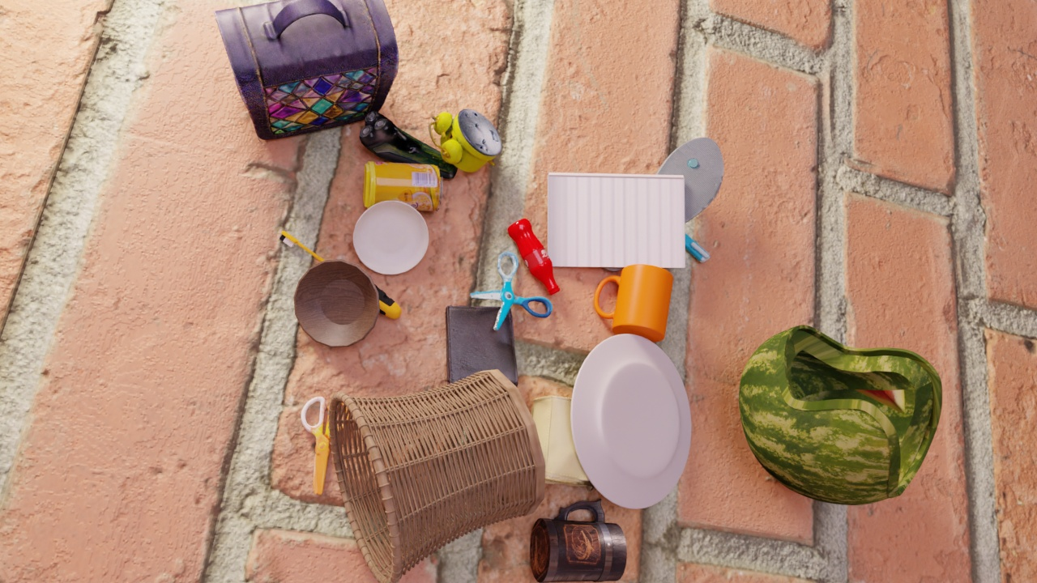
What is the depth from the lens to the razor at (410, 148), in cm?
107.2
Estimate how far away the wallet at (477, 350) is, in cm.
104.4
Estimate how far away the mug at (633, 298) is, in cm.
110.9
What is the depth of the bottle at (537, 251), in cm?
109.7
